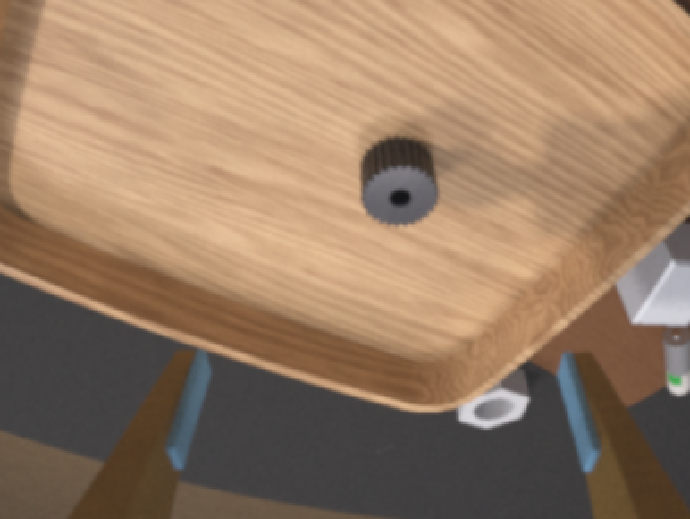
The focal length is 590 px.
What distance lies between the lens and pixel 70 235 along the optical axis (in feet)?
0.698

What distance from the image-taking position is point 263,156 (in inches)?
7.41

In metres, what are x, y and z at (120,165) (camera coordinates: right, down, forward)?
(-0.077, -0.031, 0.190)

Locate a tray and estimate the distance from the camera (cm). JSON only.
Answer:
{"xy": [290, 36], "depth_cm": 15.9}

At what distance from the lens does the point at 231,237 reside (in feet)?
0.699

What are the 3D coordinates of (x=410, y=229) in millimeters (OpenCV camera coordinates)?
(23, -11, 210)

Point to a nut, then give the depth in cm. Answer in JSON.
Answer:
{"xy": [497, 407], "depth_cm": 28.9}

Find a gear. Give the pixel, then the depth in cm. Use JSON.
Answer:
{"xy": [399, 172], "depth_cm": 17.2}

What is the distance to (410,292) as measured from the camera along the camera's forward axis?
234 mm

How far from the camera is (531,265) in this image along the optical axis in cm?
22.3

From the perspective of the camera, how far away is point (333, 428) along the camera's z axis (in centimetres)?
32.2

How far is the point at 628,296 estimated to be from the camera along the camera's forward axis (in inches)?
8.71

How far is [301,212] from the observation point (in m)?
0.205

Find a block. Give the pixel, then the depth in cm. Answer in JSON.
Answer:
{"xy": [674, 278], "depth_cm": 19.7}

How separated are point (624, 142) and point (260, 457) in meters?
0.274

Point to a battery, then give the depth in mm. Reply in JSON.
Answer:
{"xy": [678, 358], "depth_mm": 254}
